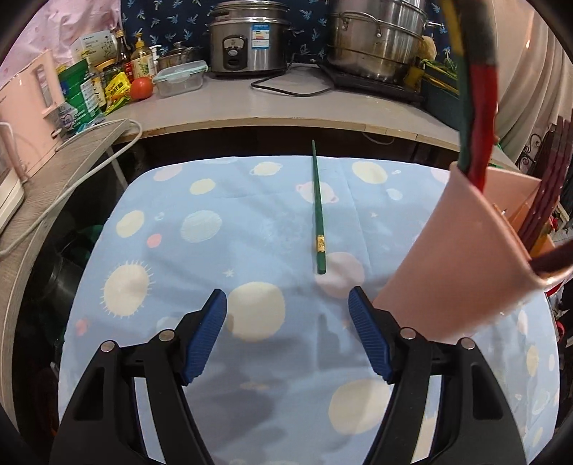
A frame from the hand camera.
Ranking the surface at [238, 361] and the single green chopstick @ [317, 207] by distance from the camera, which comes out farther?
The single green chopstick @ [317, 207], by depth.
Ranking the cloth @ [178, 250] and the counter @ [286, 106] by distance from the camera, which comes out farther?
The counter, by depth.
Ranking the rice cooker @ [246, 44] and the surface at [193, 53] by distance from the camera, which comes out farther?
The surface at [193, 53], by depth.
